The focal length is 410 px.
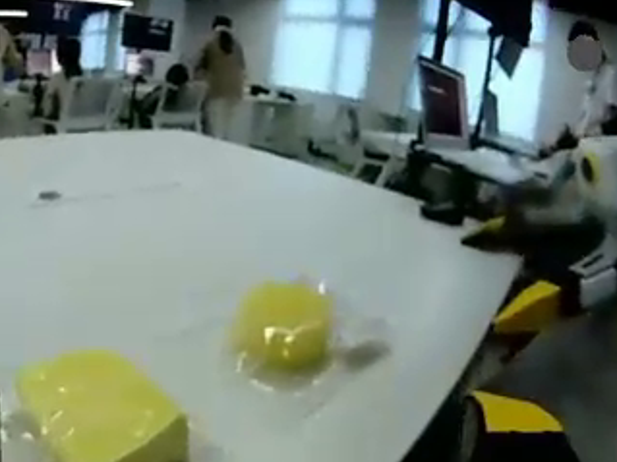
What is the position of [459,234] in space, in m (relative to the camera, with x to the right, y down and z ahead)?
(0.282, 0.010, 0.726)

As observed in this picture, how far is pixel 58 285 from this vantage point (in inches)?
13.23

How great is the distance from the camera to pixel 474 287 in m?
0.518

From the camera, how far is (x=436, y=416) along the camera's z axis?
0.916ft

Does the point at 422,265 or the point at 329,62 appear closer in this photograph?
the point at 422,265

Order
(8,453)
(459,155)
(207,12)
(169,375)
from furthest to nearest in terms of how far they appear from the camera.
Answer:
(207,12) > (459,155) > (169,375) > (8,453)

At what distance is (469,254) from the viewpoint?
0.635 meters

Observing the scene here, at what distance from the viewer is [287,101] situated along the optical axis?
459.7 centimetres

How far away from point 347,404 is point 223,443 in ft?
0.317

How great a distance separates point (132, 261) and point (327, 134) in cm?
462.9

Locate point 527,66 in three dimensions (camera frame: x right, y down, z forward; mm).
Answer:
(2471, -1701, 3761)

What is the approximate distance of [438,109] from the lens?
1.013 m

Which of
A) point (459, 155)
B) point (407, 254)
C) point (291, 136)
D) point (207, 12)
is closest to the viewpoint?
point (407, 254)

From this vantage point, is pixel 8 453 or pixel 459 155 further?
pixel 459 155

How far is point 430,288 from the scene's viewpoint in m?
0.491

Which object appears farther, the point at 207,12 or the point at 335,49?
the point at 207,12

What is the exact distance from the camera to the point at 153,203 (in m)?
0.602

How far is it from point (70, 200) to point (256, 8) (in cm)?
578.4

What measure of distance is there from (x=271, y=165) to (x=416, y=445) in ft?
2.754

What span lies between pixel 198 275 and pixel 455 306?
29.6cm

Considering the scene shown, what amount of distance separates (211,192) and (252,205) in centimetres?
8.9

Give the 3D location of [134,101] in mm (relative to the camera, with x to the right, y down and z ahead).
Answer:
(-1546, -1172, 3318)

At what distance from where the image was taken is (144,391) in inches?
7.81
